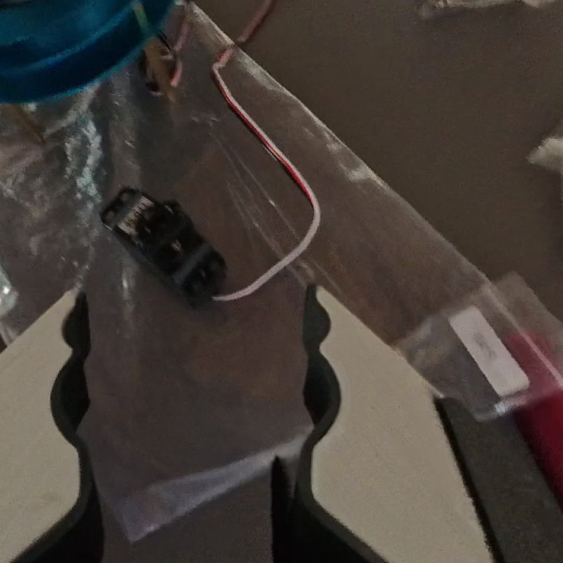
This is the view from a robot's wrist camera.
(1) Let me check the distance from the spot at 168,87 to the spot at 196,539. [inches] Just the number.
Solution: 8.0
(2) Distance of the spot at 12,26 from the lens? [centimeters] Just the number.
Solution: 16.6
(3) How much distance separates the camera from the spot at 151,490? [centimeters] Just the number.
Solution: 17.7
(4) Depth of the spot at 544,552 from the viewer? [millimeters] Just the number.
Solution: 67
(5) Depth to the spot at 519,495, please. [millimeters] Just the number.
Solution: 76
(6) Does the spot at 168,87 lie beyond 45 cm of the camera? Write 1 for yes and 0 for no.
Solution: 0
